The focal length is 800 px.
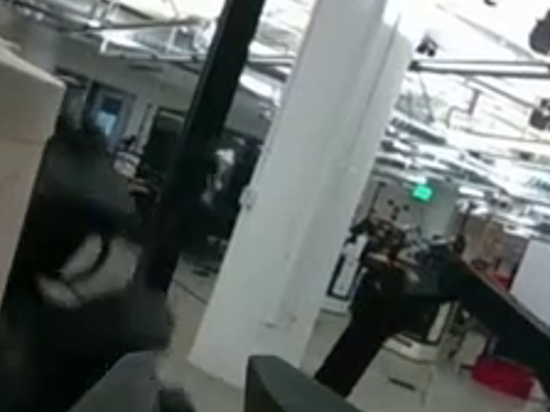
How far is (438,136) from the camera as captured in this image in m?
4.987

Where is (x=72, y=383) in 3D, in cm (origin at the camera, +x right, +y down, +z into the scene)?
(-10.5, 9.3, 40.0)

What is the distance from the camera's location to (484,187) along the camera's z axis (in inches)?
194.63

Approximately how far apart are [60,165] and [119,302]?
0.257ft

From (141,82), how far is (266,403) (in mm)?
4792

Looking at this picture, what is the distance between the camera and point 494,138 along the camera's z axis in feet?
16.204

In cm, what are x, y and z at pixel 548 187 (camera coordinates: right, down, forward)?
(152.6, -9.6, 488.9)

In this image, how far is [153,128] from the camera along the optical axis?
15.590ft

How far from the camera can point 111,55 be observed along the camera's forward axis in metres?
4.760

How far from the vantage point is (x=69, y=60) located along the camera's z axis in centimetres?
476.9

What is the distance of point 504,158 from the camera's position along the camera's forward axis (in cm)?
492.8

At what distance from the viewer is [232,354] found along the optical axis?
11.892ft

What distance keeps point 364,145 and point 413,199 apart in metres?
1.352

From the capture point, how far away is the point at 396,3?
143.94 inches

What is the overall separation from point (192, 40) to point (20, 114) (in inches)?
184.19

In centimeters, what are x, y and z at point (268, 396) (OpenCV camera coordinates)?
(-0.1, 2.2, 9.1)
